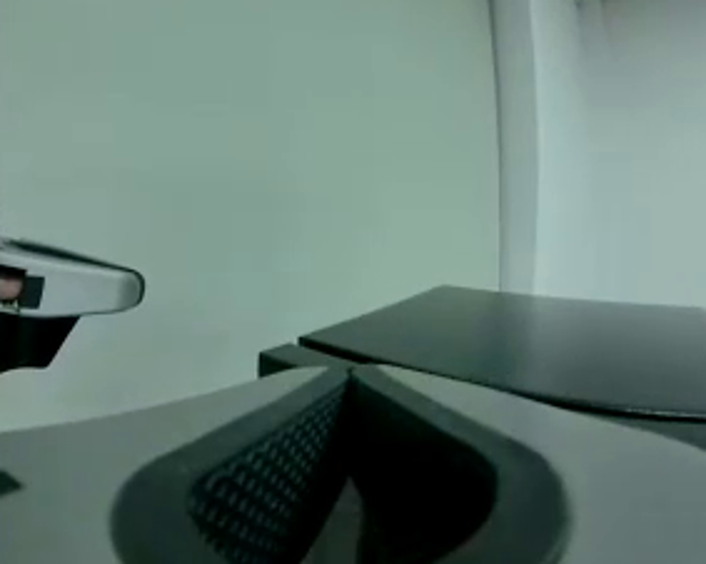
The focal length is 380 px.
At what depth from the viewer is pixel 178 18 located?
2.078ft

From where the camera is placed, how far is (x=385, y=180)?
1101 millimetres

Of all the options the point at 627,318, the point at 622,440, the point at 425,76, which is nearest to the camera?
the point at 622,440

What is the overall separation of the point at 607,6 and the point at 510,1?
45.53 inches

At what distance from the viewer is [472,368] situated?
0.26m

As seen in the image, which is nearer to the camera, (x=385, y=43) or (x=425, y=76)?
(x=385, y=43)

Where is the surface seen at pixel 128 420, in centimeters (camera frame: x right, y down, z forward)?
(-5.1, 3.4, 8.1)

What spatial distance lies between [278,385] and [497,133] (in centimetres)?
162.6

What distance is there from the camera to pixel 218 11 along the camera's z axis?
68.1cm

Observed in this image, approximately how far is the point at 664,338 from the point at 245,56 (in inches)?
36.10

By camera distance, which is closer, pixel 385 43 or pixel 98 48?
pixel 98 48

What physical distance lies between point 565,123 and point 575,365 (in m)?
1.77

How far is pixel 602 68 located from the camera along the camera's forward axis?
1.85 meters

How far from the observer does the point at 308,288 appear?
1.00 metres

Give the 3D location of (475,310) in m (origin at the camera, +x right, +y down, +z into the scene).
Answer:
(0.138, 0.036, 0.426)

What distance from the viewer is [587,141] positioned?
1.85 m

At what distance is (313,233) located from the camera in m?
0.98

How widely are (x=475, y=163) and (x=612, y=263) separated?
1.35m

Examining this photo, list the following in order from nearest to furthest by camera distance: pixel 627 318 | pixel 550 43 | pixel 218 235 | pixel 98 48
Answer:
pixel 627 318
pixel 98 48
pixel 218 235
pixel 550 43

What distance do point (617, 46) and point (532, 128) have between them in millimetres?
1303

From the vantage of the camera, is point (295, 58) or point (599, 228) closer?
point (295, 58)

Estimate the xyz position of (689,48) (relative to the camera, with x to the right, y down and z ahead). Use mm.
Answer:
(2000, -1217, 1459)

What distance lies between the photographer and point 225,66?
729mm
